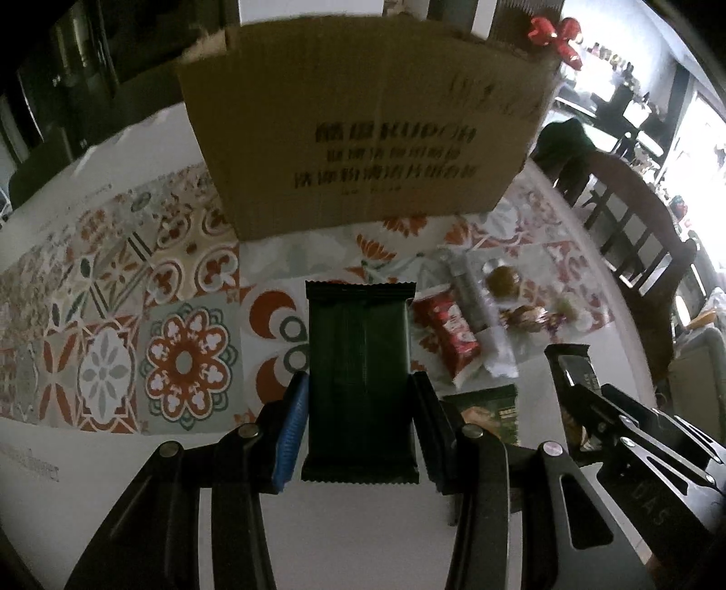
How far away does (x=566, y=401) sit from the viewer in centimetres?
12.3

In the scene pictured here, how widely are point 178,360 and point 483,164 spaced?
26.2 centimetres

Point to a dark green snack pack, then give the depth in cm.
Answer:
(359, 359), 11.9 cm

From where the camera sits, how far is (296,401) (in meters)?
0.097

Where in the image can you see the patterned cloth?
(113,309)

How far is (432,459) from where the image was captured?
0.077m

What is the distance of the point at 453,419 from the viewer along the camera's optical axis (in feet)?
0.286

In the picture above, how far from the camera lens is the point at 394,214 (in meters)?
0.216

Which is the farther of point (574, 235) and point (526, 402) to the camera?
point (574, 235)

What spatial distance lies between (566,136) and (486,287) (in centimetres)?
34.7

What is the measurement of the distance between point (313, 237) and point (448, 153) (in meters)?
0.119

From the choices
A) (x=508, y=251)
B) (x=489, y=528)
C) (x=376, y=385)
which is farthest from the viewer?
(x=508, y=251)

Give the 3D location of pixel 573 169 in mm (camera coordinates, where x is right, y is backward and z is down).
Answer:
(350, -313, -228)

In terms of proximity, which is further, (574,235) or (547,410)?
(574,235)

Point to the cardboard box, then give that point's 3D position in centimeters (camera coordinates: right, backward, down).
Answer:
(363, 123), at (0.2, -13.1, -10.4)

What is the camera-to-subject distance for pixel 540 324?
6.62 inches

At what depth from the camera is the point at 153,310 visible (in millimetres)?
177

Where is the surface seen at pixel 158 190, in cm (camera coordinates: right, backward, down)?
(-23.2, -23.9, -13.6)

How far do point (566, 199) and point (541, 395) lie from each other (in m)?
0.397

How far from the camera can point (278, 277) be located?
0.638 ft
